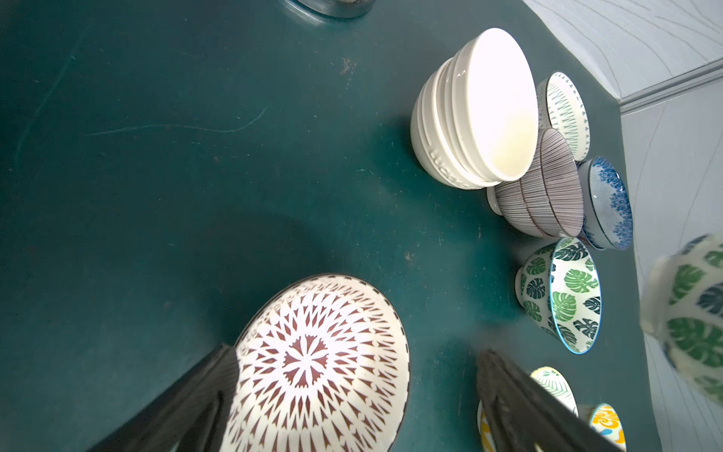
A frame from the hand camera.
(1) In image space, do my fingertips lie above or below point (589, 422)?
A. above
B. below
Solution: A
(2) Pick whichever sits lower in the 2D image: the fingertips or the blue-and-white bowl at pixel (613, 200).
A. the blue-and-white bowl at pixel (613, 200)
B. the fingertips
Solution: B
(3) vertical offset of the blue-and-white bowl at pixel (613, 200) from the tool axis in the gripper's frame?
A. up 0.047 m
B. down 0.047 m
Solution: B
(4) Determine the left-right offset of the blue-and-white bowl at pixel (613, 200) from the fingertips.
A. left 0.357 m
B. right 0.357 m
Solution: B
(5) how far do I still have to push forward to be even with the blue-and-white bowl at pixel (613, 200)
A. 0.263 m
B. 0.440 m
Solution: A
